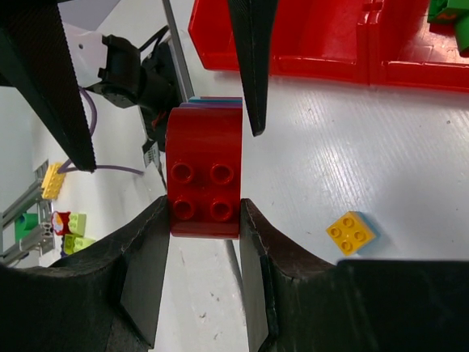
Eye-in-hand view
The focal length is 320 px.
### What's the range from the camera to the yellow brick near column 349, row 233 (cm)?
30.5 cm.

### Estimate the yellow brick near column 349, row 233's real width, not how big it looks in the image. In cm, please.
3.4 cm.

